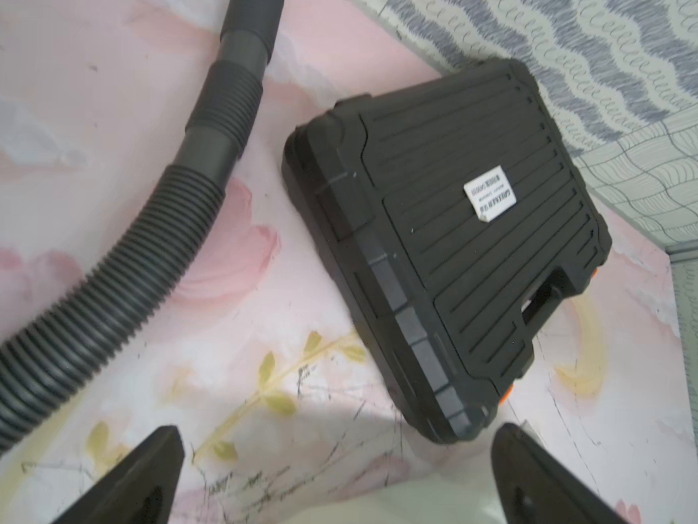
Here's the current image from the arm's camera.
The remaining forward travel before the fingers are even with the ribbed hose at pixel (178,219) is 5.9 inches.
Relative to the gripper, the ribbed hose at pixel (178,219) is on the left.
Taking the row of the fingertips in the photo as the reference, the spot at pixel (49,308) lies above it.
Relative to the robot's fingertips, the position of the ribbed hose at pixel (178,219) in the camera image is higher.
